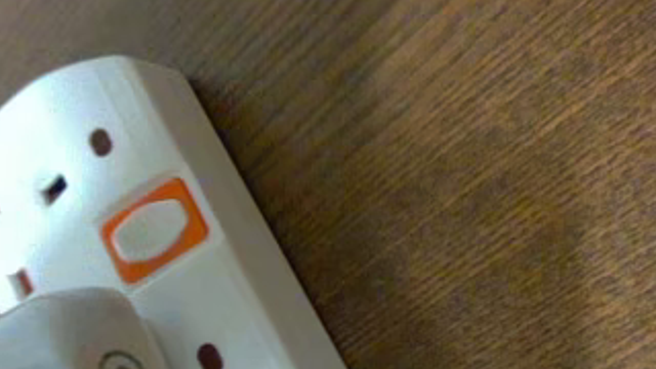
The camera is separated from the point at (577, 347) by 12cm.
Along the camera's viewing axis, the point at (634, 158) is 12cm out.
The distance from the camera to the point at (101, 29) is 20cm.
The direct distance between the point at (634, 158) and the point at (577, 347) works out to 4cm.
Looking through the camera, the point at (449, 146) is about 14cm away.
The point at (152, 247) lies at roughly 15cm from the camera.
The point at (396, 115) lies at roughly 15cm from the camera.
